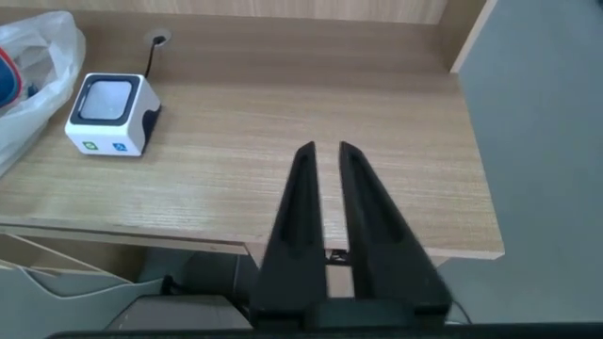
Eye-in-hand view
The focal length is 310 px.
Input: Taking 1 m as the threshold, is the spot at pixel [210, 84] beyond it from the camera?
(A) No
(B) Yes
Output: A
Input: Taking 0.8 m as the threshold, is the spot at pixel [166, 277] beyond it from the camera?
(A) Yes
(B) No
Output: A
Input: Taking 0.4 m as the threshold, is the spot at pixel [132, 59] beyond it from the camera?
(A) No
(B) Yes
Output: B
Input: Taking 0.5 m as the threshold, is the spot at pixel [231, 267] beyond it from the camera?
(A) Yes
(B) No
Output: A
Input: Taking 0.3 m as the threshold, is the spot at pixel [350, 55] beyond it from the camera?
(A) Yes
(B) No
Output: A
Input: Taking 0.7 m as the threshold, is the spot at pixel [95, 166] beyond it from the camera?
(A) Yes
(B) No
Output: B
